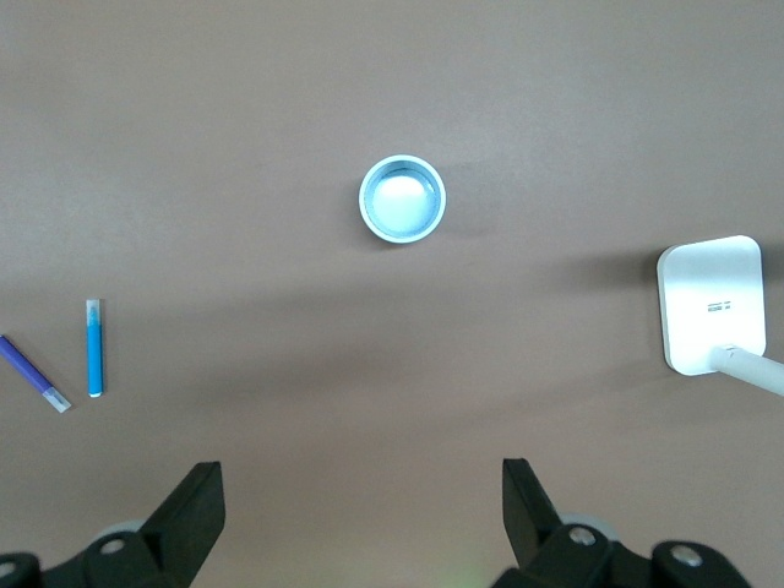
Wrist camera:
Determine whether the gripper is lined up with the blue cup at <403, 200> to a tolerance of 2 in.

nope

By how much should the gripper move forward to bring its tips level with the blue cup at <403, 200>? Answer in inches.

approximately 16.7 in

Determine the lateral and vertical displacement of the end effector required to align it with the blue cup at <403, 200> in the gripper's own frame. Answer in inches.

right by 1.0 in, up by 5.0 in

